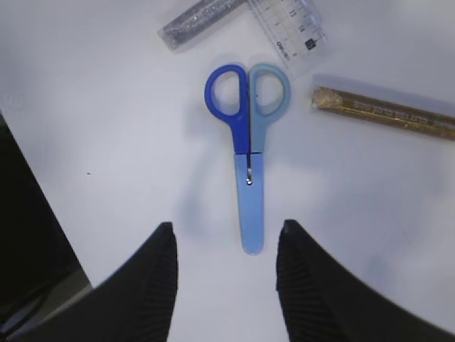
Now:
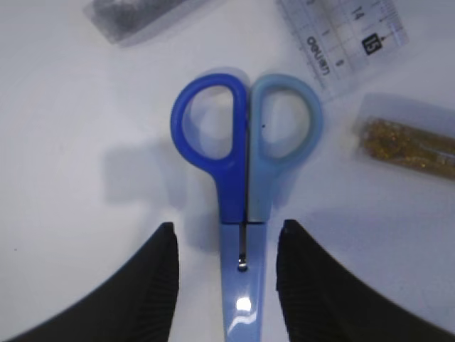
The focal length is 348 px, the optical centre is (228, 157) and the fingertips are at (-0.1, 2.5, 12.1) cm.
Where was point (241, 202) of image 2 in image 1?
[246, 141]
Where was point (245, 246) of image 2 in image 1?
[250, 168]
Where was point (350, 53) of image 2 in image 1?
[299, 49]
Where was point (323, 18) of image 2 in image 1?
[284, 32]
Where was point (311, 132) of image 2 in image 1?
[284, 98]
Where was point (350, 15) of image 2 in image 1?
[297, 29]
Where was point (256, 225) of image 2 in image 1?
[256, 154]
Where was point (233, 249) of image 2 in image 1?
[243, 169]
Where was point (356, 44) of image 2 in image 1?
[302, 44]
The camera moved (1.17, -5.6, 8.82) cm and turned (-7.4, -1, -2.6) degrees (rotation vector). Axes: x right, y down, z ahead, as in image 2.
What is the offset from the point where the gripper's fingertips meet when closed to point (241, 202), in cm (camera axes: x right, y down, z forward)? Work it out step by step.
Same point in image 1: (246, 141)
Lens distortion: small
With the camera's turn undone = (246, 141) rotated by (7.4, 1, 2.6) degrees = (254, 96)
Parallax in y = 96 − 202 = -106 px
Pixels from centre = 96 − 157 = -61 px
Depth = (focal length × move down − pixels from centre × move ahead) / parallax = (348 × (-5.6) − (-61) × 8.82) / (-106) = (-1948.8 − (-538.02)) / (-106) = -1410.78 / (-106) = 13.3 cm
Right of the camera = (x − centre x) × depth / focal length = (241 − 228) × 13.3 / 348 = 0.5 cm
Down from the camera = (y − centre y) × depth / focal length = (202 − 157) × 13.3 / 348 = 1.7 cm
From the fingertips = (right, down, depth) − fingertips = (0.5, 1.7, 13.3) − (-0.1, 2.5, 12.1) = (0.6, -0.8, 1.2) cm
Between the fingers? maybe
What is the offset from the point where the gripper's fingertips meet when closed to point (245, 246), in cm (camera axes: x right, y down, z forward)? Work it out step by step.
Same point in image 1: (250, 168)
Lens distortion: small
With the camera's turn undone = (250, 168) rotated by (7.4, 1, 2.6) degrees = (257, 124)
Parallax in y = 124 − 246 = -122 px
Pixels from centre = 124 − 157 = -33 px
Depth = (focal length × move down − pixels from centre × move ahead) / parallax = (348 × (-5.6) − (-33) × 8.82) / (-122) = (-1948.8 − (-291.06)) / (-122) = -1657.74 / (-122) = 13.6 cm
Right of the camera = (x − centre x) × depth / focal length = (245 − 228) × 13.6 / 348 = 0.7 cm
Down from the camera = (y − centre y) × depth / focal length = (246 − 157) × 13.6 / 348 = 3.5 cm
From the fingertips = (right, down, depth) − fingertips = (0.7, 3.5, 13.6) − (-0.1, 2.5, 12.1) = (0.8, 1.0, 1.5) cm
Between the fingers? maybe
